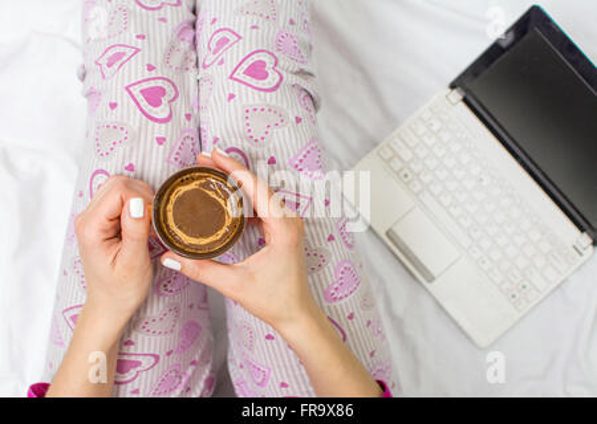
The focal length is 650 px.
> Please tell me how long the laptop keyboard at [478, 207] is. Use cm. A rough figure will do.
24 centimetres
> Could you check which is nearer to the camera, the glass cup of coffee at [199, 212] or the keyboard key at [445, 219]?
the glass cup of coffee
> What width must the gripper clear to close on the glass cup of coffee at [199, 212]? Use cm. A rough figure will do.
8 centimetres
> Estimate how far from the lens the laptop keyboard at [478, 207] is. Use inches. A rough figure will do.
29 inches
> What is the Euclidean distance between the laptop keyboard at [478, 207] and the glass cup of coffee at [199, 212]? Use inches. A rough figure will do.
13 inches
